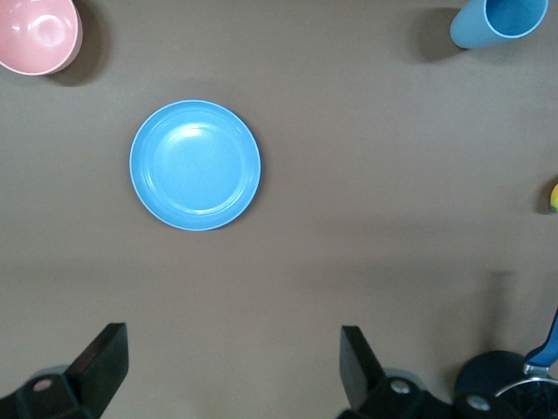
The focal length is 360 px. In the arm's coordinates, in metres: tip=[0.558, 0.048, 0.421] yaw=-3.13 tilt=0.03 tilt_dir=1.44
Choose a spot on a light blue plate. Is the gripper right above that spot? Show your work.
Light blue plate: pixel (195, 164)
Where the gripper would land: (252, 202)
Offset right in the picture: about -0.088 m
Offset up in the picture: about 0.062 m
Picture right, in the arm's axes = (cos(yaw), sin(yaw)) = (cos(-3.13), sin(-3.13)) = (-1.000, -0.012)
Picture up, in the arm's axes = (-sin(yaw), cos(yaw)) = (0.012, -1.000)
Move = offset right * picture right + offset up * picture up = -0.088 * (-1.000, -0.012) + 0.062 * (0.012, -1.000) = (0.089, -0.061) m
New position = tip + move = (0.558, 0.048) + (0.089, -0.061) = (0.647, -0.013) m
Length of the move = sqrt(0.089^2 + (-0.061)^2) = 0.108 m
Lined up (within 0.02 m)? 0.108 >= 0.02, so no
